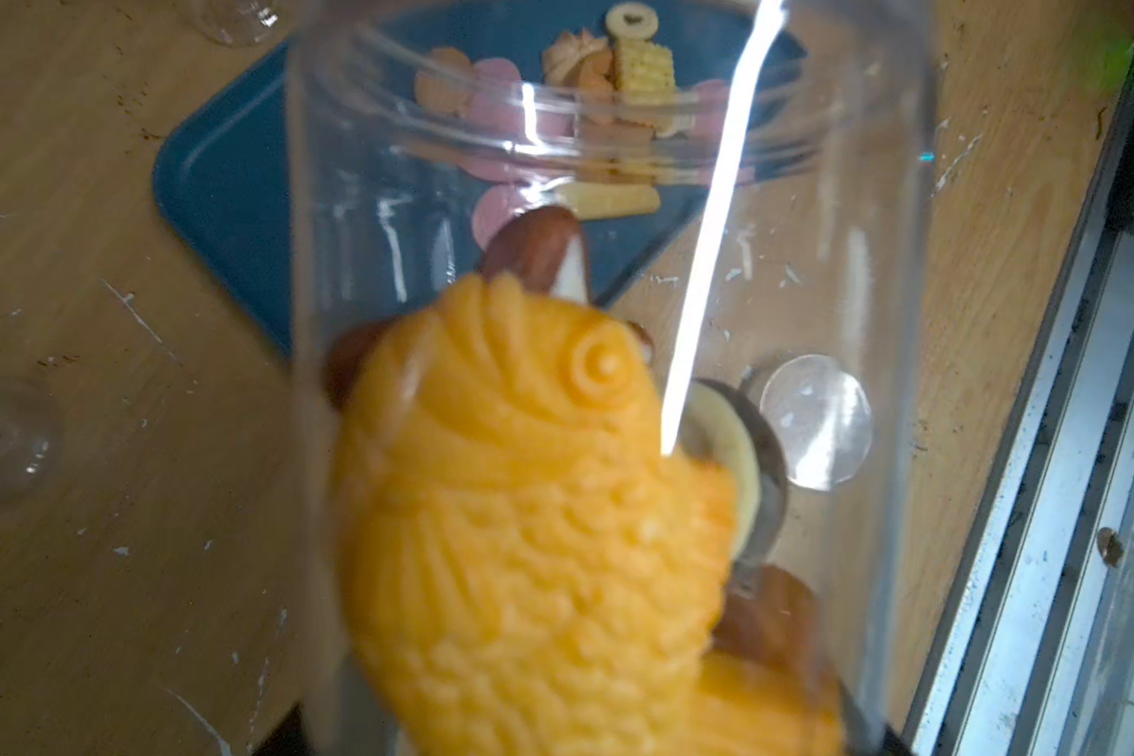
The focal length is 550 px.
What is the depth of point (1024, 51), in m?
0.331
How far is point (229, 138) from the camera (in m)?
0.292
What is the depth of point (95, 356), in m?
0.268
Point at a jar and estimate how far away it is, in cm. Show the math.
Position in the image: (626, 35)
Edge pixels: (293, 336), (915, 336)
Span in the image = 915 - 293 = 622 px
Physical span ≈ 31.7 cm
Distance from the camera = focal length × physical span / span in the image = 550 × 31.7 / 622 = 28.0 cm
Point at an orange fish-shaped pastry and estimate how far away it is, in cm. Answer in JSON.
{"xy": [538, 547], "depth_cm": 5.8}
